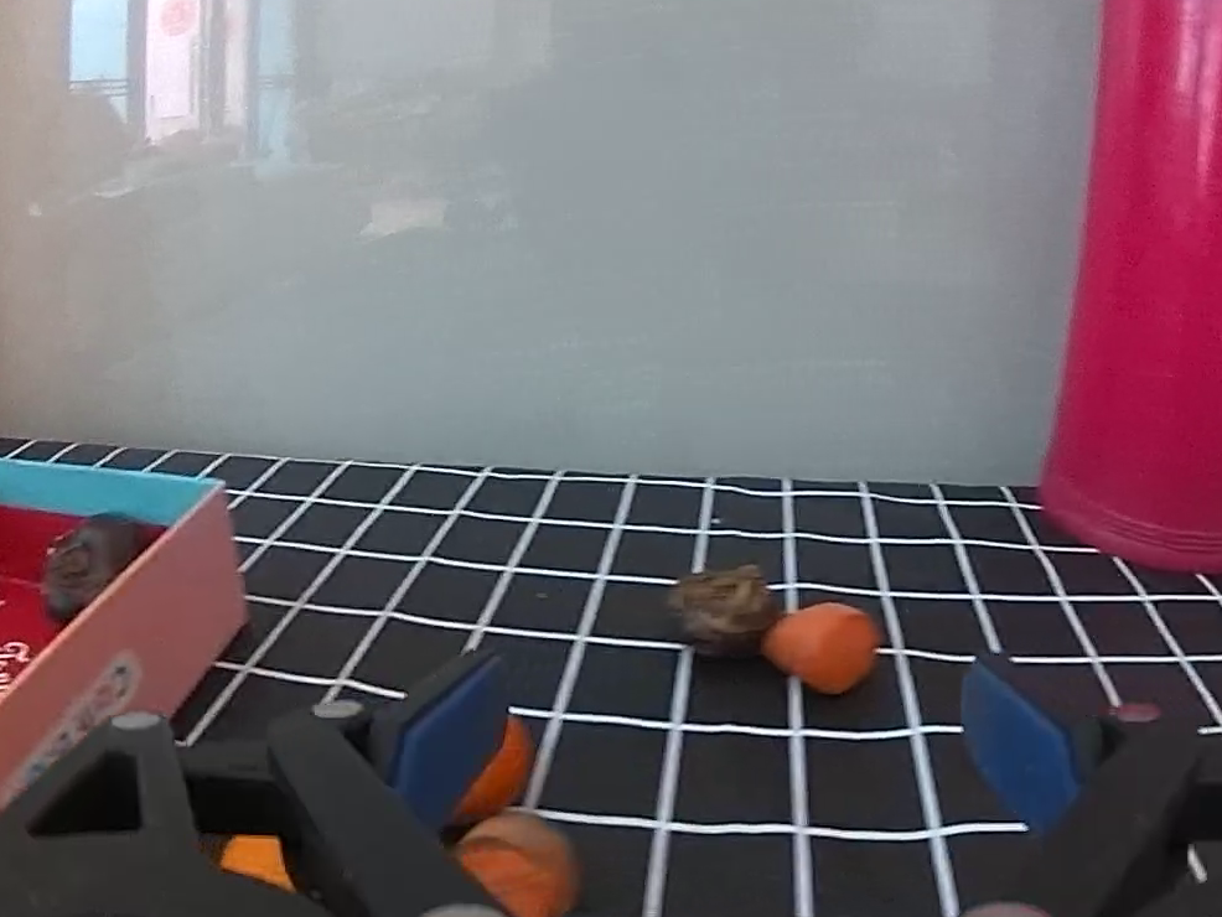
Q1. If something struck the tall red flask on its left as seen in the photo, would the tall red flask move toward the middle or the edge of the frame?
A1. the edge

Q2. If the camera's near clipping plane were pushed steadily outward, which of the cut orange stub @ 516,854 or the dark wrinkled fruit @ 723,609 would get clipped first?
A2. the cut orange stub

Q3. If a cloth were dragged sideways across the view toward the right, which would be the final one it met, the cut orange stub or the dark wrinkled fruit @ 723,609?
A3. the dark wrinkled fruit

Q4. Which side edge of the frame is the tall red flask closest to: left or right?
A4. right

Q5. With the photo rotated by one half turn, is the cut orange stub to the left or right of the dark wrinkled fruit @ 723,609?
A5. right

Q6. Making a collage where they overlap and the real depth order is kept, which of the cut orange stub or the dark wrinkled fruit @ 723,609 goes behind?
A6. the dark wrinkled fruit

